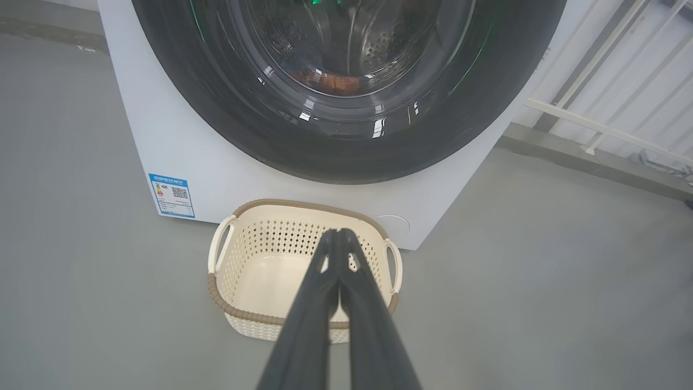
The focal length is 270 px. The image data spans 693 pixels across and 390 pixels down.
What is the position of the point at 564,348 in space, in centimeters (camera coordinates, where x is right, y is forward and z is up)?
(46.5, 54.4, -33.9)

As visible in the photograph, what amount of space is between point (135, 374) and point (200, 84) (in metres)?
0.40

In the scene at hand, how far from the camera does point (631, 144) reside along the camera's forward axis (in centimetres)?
137.8

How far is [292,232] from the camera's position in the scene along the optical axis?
522 mm

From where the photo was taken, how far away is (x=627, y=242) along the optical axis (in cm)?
91.4

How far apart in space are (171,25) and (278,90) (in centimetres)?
14.0

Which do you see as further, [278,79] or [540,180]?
[540,180]

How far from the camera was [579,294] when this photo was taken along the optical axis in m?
0.67

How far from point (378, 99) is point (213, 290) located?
1.156ft

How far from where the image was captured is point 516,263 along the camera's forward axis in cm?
70.4

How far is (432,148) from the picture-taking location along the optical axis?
1.241ft

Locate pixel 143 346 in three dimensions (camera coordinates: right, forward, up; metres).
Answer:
(-0.297, 0.371, -0.228)

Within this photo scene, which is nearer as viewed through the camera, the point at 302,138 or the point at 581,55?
the point at 302,138

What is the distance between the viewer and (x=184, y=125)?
387mm

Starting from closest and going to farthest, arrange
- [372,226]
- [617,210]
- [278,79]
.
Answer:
[278,79] → [372,226] → [617,210]

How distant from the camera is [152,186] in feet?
1.52

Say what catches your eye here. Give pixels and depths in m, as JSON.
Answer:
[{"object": "white railing", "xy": [607, 128], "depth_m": 1.309}]

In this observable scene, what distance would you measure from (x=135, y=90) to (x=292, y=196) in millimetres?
280
